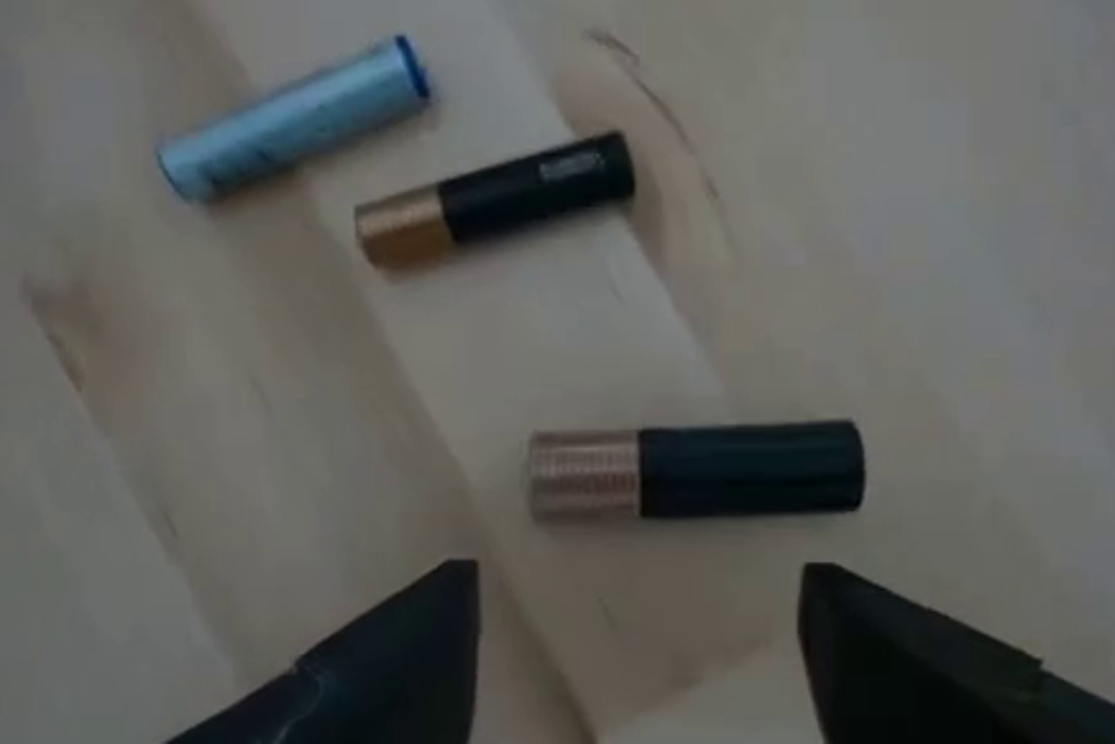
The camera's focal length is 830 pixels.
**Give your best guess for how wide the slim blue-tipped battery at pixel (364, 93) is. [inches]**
0.4 in

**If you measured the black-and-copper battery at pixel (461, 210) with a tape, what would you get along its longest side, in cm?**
4.4 cm

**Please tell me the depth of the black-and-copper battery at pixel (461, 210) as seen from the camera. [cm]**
12.7 cm

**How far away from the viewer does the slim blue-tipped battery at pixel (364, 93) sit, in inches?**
5.1 in

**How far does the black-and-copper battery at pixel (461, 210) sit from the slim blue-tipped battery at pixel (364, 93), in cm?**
2.4 cm

